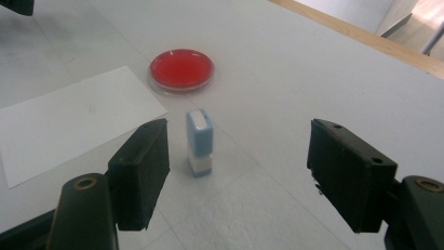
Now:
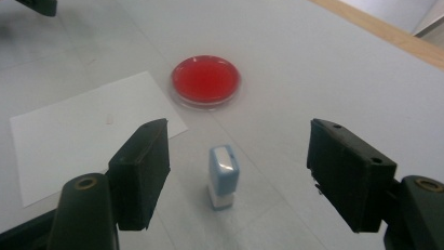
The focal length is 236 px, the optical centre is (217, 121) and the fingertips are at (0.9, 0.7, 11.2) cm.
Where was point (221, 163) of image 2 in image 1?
[197, 125]
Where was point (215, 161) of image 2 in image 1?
[192, 123]
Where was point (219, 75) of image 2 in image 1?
[194, 65]
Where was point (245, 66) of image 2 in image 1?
[218, 57]
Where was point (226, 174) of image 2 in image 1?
[201, 131]
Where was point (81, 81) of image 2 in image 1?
[62, 78]
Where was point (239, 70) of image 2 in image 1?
[212, 61]
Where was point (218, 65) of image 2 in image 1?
[193, 57]
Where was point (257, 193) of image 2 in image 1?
[234, 160]
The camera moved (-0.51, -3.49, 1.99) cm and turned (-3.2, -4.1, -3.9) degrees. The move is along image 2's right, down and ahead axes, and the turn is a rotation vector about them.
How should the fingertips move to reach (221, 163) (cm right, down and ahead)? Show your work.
Same point in image 1: (197, 125)
Lens distortion: small
Corrected for the turn = (197, 125) rotated by (3.2, 4.1, 3.9) degrees = (214, 111)
Parallax in y = 111 - 163 = -52 px
Pixels from centre = 111 - 121 = -10 px
Depth = (focal length * move down - pixels from centre * move ahead) / parallax = (236 * (-3.49) - (-10) * 1.99) / (-52) = (-823.64 - (-19.9)) / (-52) = -803.74 / (-52) = 15.5 cm
Right of the camera = (x - centre x) * depth / focal length = (221 - 217) * 15.5 / 236 = 0.3 cm
Down from the camera = (y - centre y) * depth / focal length = (163 - 121) * 15.5 / 236 = 2.8 cm
From the fingertips = (right, down, depth) - fingertips = (0.3, 2.8, 15.5) - (0.9, 0.7, 11.2) = (-0.6, 2.1, 4.3) cm
Between the fingers? no
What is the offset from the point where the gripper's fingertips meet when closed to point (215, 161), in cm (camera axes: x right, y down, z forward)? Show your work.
Same point in image 1: (192, 123)
Lens distortion: small
Corrected for the turn = (192, 123) rotated by (3.2, 4.1, 3.9) degrees = (209, 109)
Parallax in y = 109 - 161 = -52 px
Pixels from centre = 109 - 121 = -12 px
Depth = (focal length * move down - pixels from centre * move ahead) / parallax = (236 * (-3.49) - (-12) * 1.99) / (-52) = (-823.64 - (-23.88)) / (-52) = -799.76 / (-52) = 15.4 cm
Right of the camera = (x - centre x) * depth / focal length = (215 - 217) * 15.4 / 236 = -0.1 cm
Down from the camera = (y - centre y) * depth / focal length = (161 - 121) * 15.4 / 236 = 2.6 cm
From the fingertips = (right, down, depth) - fingertips = (-0.1, 2.6, 15.4) - (0.9, 0.7, 11.2) = (-1.0, 1.9, 4.2) cm
Between the fingers? no
